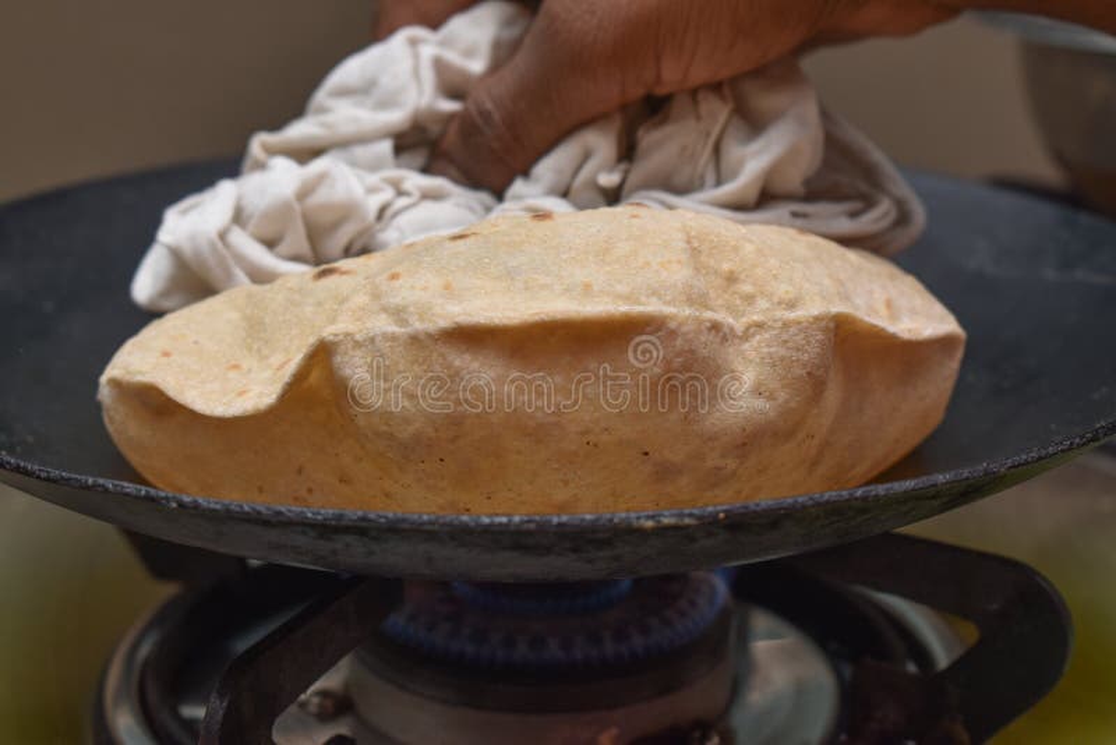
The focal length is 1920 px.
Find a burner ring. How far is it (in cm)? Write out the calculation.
Pixel: (557, 634)
Edge pixels: (381, 631), (719, 614)
Apparent size = √((719 - 381)² + (631 - 614)²) = 338 px
True size ≈ 7.8 cm
Depth = focal length · true size / apparent size = 1920 · 7.8 / 338 = 44.3 cm
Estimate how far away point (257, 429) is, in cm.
38.2
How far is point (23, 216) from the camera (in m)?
0.518
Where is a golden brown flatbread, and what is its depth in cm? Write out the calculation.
Pixel: (546, 374)
Edge pixels: (99, 395), (957, 346)
Apparent size = √((957 - 99)² + (395 - 346)²) = 859 px
True size ≈ 16.9 cm
Depth = focal length · true size / apparent size = 1920 · 16.9 / 859 = 37.8 cm
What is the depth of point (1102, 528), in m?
0.514
